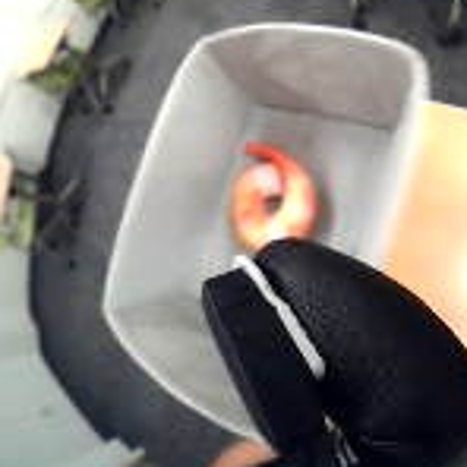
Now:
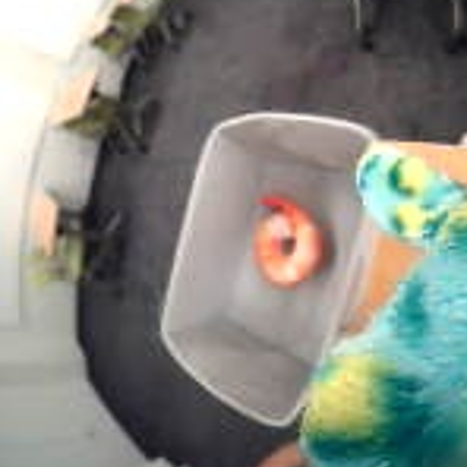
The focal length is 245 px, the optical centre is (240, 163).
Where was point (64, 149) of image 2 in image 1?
[25, 104]
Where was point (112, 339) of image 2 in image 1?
[63, 311]
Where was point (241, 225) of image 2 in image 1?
[214, 178]
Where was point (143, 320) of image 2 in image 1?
[95, 293]
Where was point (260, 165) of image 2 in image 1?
[246, 103]
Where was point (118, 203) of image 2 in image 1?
[76, 166]
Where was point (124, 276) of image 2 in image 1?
[78, 245]
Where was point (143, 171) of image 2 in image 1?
[105, 134]
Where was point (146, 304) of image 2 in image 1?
[100, 275]
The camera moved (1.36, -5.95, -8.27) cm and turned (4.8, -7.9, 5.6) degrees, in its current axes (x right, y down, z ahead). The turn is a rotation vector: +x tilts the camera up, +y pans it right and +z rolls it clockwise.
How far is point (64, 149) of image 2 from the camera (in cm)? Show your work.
In image 1: (25, 104)
Lens distortion: too large to triangulate
Depth by eye ≈ 207.6 cm
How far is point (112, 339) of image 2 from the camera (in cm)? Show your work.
In image 1: (63, 311)
Lens distortion: too large to triangulate
Depth by eye ≈ 165.3 cm
